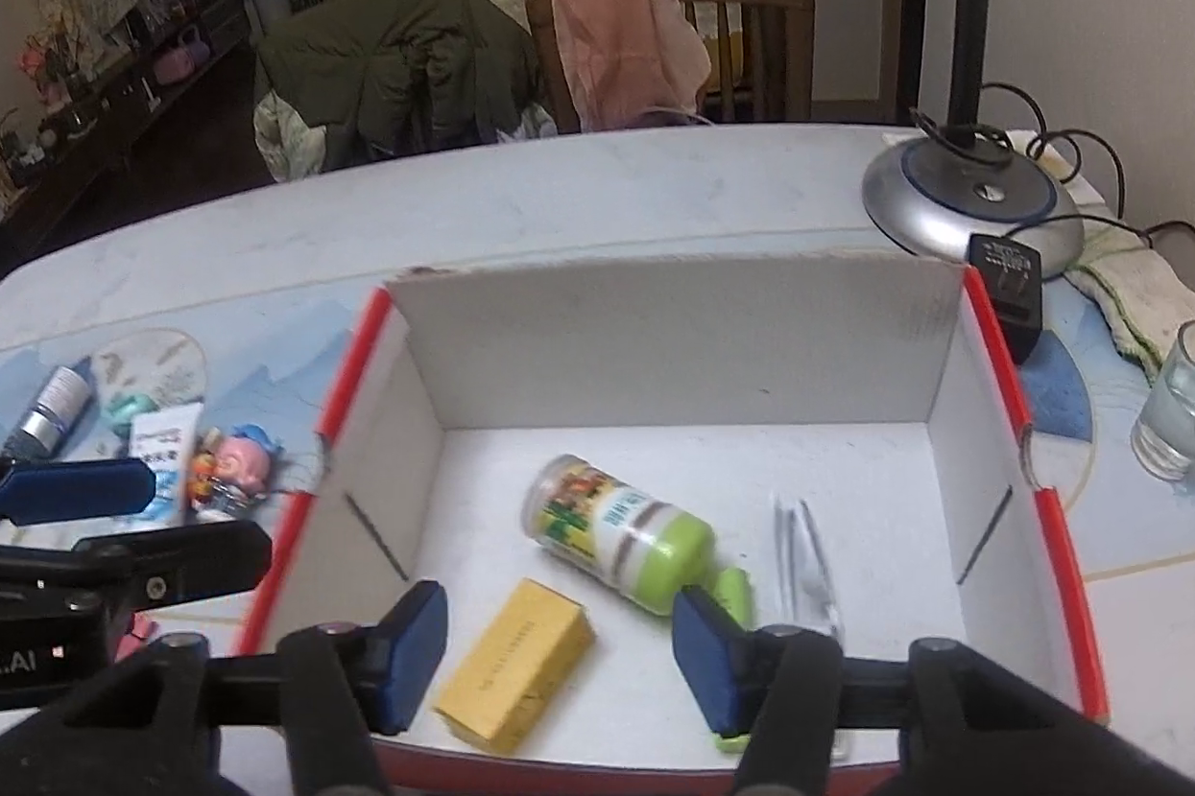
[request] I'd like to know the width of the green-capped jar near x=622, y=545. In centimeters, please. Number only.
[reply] 4.3
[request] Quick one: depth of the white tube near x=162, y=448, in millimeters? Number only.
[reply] 396
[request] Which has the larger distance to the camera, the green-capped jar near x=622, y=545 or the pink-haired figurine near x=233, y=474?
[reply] pink-haired figurine
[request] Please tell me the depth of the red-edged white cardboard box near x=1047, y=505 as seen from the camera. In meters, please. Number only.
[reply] 0.201
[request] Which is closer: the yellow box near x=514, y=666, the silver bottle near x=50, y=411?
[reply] yellow box
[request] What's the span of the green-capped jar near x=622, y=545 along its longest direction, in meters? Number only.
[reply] 0.089
